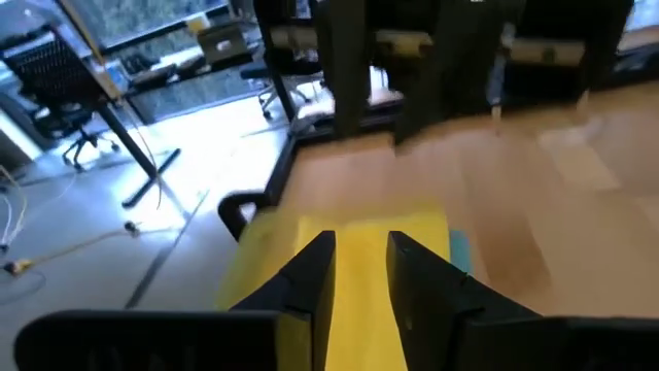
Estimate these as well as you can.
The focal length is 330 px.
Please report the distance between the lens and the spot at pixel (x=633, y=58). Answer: It's 429 millimetres away.
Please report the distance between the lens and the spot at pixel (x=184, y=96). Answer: It's 3487 millimetres away.
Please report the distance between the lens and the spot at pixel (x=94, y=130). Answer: It's 3697 millimetres away.
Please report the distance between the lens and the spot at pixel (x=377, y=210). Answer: It's 393 millimetres away.
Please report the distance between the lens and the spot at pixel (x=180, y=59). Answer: It's 1932 millimetres away.
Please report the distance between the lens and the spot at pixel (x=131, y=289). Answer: It's 1794 millimetres away.
